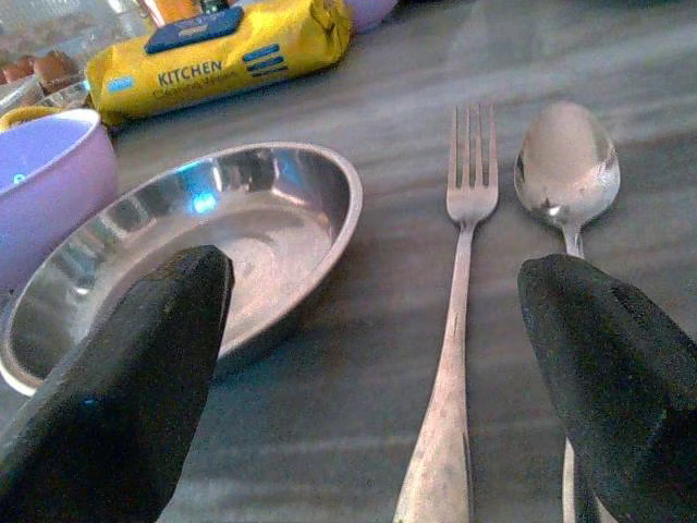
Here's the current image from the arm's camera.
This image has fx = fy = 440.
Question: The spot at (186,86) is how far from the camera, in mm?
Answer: 382 mm

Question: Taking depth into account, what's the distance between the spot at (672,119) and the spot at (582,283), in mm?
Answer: 160 mm

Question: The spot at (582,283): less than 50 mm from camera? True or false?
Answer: False

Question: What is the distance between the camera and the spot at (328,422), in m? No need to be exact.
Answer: 0.13 m

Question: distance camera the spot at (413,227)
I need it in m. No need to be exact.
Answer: 0.18 m

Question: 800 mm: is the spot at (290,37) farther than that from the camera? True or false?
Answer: False

